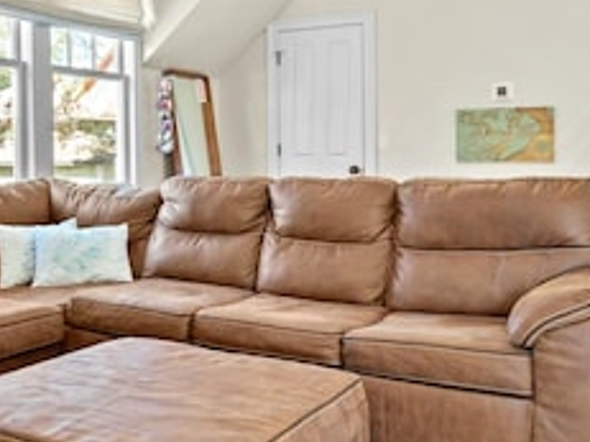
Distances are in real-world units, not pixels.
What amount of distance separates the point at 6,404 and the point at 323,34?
14.4 feet

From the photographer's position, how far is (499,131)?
5215 mm

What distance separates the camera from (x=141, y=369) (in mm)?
2173

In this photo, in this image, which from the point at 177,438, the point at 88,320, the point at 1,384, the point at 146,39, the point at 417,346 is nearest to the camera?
the point at 177,438

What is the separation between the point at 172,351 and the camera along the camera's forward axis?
2.38m

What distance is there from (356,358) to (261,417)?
83cm

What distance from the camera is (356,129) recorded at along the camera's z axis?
18.4 ft

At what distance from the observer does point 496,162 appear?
17.2ft

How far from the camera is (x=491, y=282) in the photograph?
115 inches

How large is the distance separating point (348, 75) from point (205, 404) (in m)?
4.09

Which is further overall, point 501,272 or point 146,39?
point 146,39

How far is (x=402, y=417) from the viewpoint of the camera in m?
2.54

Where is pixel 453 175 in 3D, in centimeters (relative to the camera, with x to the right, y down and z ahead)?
(111, -35, 534)

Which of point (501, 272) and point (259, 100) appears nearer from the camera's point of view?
point (501, 272)

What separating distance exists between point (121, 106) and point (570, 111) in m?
3.10

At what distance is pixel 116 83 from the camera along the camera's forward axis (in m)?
5.07

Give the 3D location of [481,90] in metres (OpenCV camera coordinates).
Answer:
(1.29, -0.94, 5.24)

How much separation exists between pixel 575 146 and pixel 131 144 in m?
3.05

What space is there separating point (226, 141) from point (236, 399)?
4242 mm

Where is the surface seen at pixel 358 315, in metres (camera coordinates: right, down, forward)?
(0.23, 0.36, 2.90)

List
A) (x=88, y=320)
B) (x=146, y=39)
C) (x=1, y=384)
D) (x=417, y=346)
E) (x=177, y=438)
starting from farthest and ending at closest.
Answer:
(x=146, y=39) → (x=88, y=320) → (x=417, y=346) → (x=1, y=384) → (x=177, y=438)

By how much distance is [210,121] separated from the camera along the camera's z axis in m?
5.73
